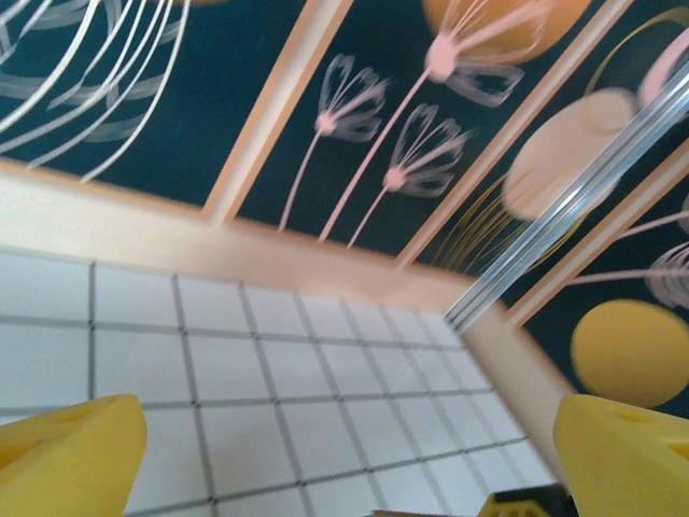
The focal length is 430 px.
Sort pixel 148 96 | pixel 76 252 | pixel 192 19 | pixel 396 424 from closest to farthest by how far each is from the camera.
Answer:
pixel 192 19
pixel 148 96
pixel 76 252
pixel 396 424

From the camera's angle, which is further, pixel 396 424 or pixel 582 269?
pixel 582 269

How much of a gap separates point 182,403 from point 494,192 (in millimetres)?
578

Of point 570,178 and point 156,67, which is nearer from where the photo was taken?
point 156,67

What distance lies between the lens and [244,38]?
41.5cm

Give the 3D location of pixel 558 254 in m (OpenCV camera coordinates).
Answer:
(0.422, -0.012, 0.830)

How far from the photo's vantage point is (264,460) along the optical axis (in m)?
0.452

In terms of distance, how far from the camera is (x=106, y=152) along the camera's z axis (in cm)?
43.8

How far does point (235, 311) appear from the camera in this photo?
597 millimetres

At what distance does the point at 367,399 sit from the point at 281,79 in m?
0.437

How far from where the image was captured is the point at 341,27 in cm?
44.2

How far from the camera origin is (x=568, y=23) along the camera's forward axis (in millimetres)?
545

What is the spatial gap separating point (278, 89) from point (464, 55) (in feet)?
0.779

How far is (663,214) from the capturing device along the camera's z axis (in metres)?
0.714

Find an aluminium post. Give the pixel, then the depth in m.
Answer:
(573, 203), 0.811 m

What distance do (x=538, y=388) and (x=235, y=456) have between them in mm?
607

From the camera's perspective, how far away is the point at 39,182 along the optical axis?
0.432m

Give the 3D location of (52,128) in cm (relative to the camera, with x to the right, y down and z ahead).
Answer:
(-27.8, -12.7, 40.4)
